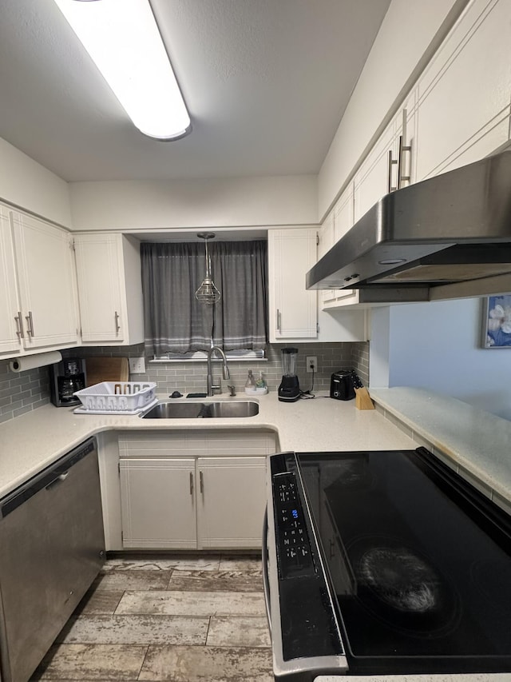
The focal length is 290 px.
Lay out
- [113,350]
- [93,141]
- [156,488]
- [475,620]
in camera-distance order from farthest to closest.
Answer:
[113,350] → [156,488] → [93,141] → [475,620]

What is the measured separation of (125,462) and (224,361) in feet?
3.12

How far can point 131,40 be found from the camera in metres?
0.92

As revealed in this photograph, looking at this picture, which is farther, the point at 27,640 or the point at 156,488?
the point at 156,488

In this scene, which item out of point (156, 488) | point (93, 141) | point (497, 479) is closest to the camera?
point (497, 479)

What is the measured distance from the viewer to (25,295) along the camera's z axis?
1.64m

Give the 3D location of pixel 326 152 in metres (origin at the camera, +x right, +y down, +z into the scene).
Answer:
(0.42, -1.10, 1.69)

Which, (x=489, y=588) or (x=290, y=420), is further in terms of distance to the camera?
(x=290, y=420)

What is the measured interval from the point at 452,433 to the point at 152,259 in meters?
2.28

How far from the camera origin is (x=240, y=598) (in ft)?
5.25

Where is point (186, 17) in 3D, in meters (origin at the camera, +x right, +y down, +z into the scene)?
(-0.22, -1.01, 0.90)

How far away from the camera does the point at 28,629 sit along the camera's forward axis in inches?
46.9

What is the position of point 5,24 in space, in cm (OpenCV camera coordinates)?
(-78, -99, 91)

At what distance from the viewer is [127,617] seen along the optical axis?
4.93ft

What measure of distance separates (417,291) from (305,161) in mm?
1098

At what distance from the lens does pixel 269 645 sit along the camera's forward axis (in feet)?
4.50

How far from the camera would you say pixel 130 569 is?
1801 mm

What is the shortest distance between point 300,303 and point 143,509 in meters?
1.68

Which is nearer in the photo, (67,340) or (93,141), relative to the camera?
(93,141)

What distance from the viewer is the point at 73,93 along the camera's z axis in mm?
1191

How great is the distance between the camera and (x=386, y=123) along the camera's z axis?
0.98 meters

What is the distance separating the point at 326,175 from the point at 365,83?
2.05 feet

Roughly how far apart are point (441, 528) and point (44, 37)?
6.59ft
